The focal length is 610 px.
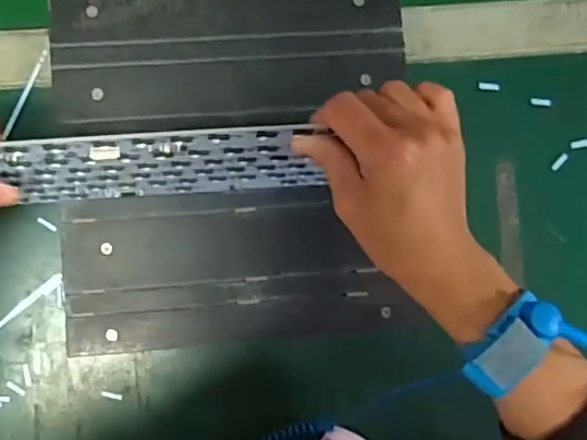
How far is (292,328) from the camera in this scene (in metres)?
0.43

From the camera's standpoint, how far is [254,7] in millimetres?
434

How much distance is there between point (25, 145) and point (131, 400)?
207 millimetres

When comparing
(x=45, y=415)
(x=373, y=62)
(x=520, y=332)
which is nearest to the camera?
(x=520, y=332)

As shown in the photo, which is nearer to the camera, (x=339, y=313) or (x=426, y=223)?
(x=426, y=223)

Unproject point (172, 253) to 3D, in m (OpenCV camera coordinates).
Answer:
(-0.084, 0.023, 0.416)

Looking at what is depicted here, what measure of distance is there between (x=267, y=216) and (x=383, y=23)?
0.16 metres

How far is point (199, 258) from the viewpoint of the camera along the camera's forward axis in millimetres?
421

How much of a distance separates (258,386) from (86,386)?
0.389ft

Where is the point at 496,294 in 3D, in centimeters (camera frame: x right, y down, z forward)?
(9.3, 3.5, 30.4)

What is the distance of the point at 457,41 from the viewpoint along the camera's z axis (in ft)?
1.53

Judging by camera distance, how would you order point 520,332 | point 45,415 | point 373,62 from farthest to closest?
point 373,62 → point 45,415 → point 520,332

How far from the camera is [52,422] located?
1.329ft

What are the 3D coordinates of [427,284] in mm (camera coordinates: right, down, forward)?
(62, 31, 306)

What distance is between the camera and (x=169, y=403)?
423 mm

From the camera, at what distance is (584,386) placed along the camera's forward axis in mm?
301

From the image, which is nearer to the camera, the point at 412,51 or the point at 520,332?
the point at 520,332

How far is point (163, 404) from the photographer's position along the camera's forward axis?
1.383 ft

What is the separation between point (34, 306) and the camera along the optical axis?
40.6 centimetres

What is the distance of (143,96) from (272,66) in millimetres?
95

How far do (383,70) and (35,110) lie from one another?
0.25 metres

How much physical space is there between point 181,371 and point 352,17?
0.916 feet

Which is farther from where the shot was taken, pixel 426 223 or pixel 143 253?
pixel 143 253
